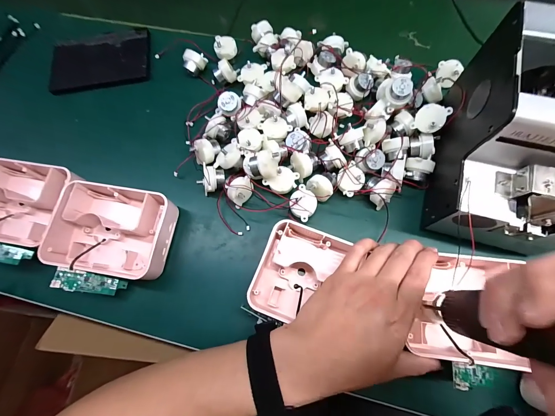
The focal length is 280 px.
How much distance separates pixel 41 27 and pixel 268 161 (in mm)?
466

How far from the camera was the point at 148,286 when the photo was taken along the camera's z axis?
0.329 meters

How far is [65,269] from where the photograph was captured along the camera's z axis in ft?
0.967

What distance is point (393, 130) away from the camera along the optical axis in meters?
0.348

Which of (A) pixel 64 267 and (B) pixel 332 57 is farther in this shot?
(B) pixel 332 57

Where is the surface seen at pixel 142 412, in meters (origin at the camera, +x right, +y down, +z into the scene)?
(-0.102, 0.154, 0.208)

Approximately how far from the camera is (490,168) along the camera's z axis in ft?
0.860

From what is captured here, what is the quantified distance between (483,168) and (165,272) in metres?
0.359

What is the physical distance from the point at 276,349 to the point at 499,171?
0.856ft

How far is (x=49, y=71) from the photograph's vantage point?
41.9 cm

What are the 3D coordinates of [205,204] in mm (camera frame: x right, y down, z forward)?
(-93, -4, 358)

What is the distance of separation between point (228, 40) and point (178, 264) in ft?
1.049

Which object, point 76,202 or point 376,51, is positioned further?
point 376,51

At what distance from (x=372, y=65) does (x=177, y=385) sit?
1.356 ft

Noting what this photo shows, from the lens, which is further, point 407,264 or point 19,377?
point 19,377

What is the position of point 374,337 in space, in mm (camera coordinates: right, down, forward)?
(77, 103, 220)

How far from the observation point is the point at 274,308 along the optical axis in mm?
307

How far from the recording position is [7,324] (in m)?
0.670

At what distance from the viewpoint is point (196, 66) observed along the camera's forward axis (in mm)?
394

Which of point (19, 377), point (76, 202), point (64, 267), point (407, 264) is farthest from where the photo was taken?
point (19, 377)

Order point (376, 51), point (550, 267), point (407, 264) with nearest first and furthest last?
point (550, 267) < point (407, 264) < point (376, 51)

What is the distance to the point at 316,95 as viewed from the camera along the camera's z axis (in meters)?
0.363

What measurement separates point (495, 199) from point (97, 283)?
0.418 m
